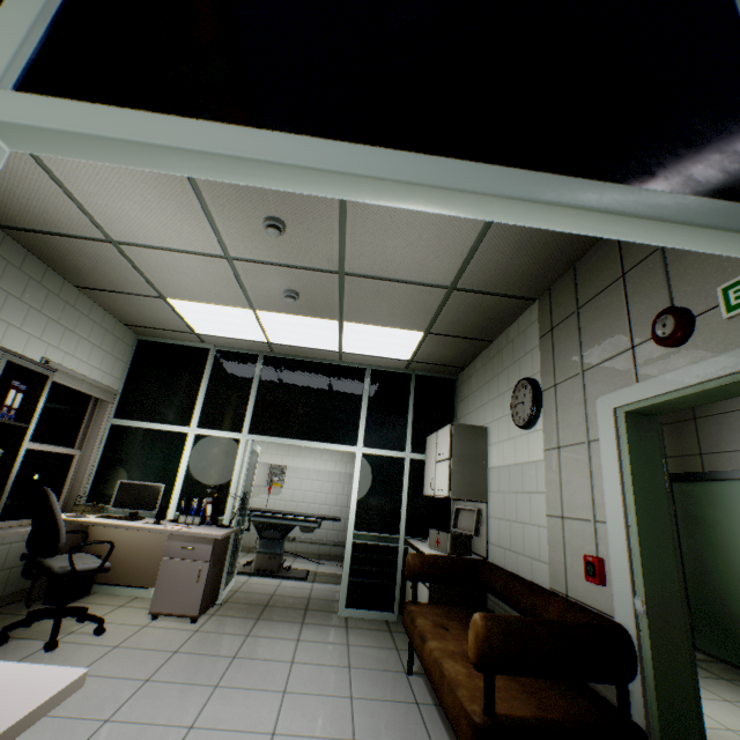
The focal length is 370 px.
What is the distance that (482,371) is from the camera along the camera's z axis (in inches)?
180

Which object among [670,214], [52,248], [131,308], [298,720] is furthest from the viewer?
[131,308]

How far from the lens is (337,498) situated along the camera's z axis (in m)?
8.38

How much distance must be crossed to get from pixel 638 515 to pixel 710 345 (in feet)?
3.10

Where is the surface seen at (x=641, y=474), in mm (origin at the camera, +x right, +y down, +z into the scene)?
(1503, 580, 2051)

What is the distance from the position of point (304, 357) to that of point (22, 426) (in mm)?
3172

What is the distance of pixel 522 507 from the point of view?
3195 mm

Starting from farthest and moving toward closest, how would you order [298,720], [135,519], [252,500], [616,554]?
1. [252,500]
2. [135,519]
3. [298,720]
4. [616,554]

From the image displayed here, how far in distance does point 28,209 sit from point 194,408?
2.91m

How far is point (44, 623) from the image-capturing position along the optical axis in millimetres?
3438

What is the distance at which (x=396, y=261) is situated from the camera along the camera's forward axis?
3.06m

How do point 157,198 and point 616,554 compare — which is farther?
point 157,198

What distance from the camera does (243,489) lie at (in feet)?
16.2

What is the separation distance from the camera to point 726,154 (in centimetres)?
78

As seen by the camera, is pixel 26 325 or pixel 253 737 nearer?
pixel 253 737

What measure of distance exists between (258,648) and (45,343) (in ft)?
12.2

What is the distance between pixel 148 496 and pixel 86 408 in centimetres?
145

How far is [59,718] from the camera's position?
7.23 ft

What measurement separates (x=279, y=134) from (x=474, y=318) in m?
3.43

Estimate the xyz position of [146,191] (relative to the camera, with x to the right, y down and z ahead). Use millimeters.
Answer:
(-1565, -1249, 2588)

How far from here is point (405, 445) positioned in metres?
5.28

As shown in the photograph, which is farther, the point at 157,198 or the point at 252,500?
the point at 252,500

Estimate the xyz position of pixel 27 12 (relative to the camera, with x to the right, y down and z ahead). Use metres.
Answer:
(-0.65, -0.68, 0.70)
